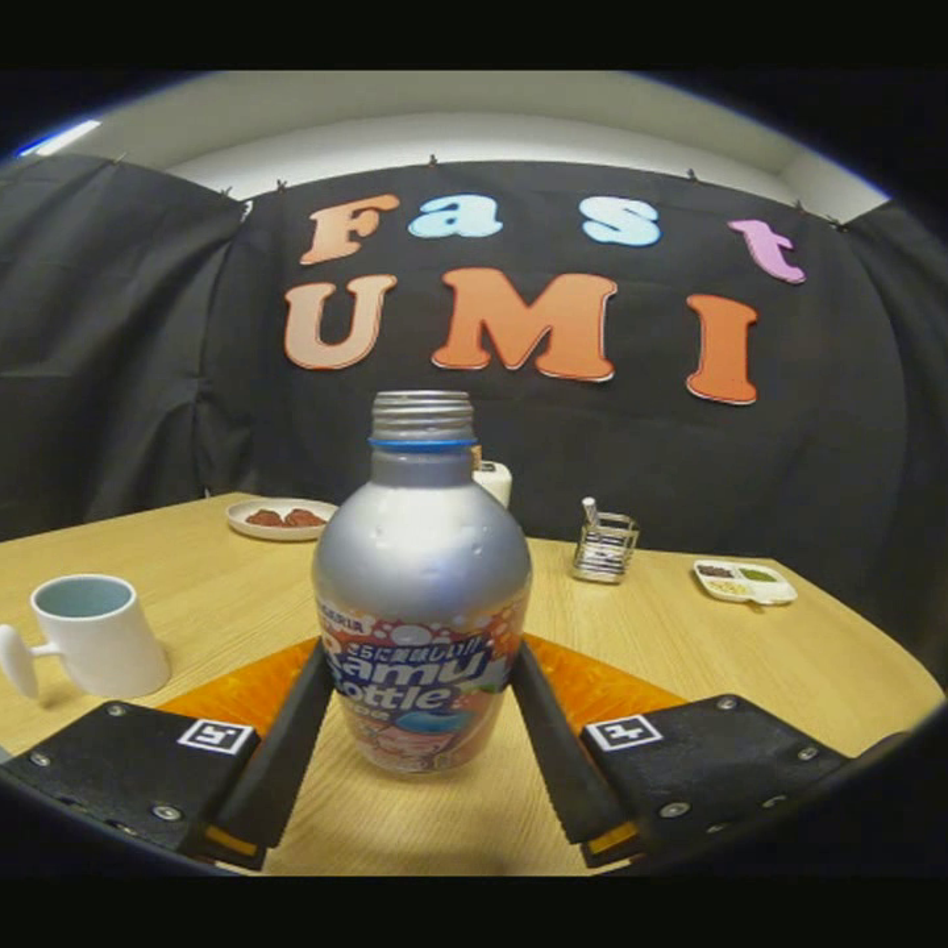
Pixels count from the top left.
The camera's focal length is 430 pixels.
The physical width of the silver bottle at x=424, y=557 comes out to 5.8 centimeters.
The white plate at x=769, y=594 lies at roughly 42.7 centimeters from the camera.
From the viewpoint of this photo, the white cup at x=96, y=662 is 17.6 centimeters away.
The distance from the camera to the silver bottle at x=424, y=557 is 10.0 centimeters.
